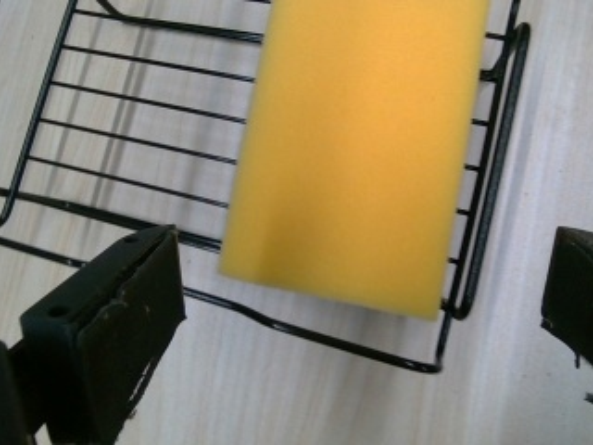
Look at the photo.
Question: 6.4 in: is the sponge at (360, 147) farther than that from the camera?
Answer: no

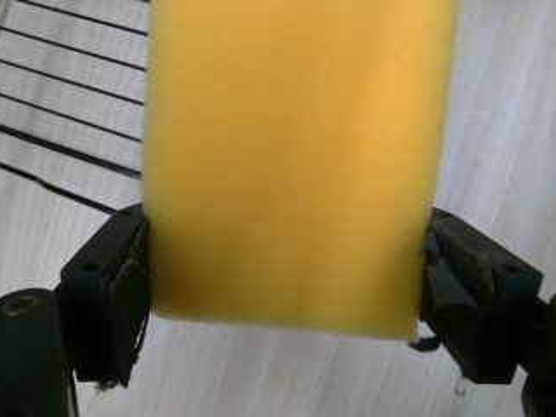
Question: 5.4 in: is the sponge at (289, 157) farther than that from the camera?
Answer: no

